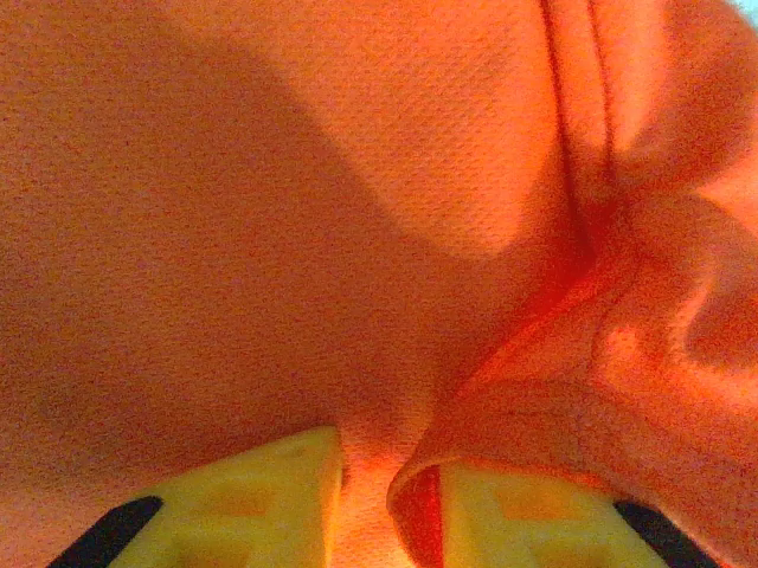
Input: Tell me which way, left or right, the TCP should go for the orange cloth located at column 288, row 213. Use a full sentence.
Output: Relative to my fingers, the orange cloth located at column 288, row 213 is on my left.
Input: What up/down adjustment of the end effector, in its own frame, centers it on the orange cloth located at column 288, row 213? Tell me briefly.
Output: It's 0.048 m up in the gripper's frame.
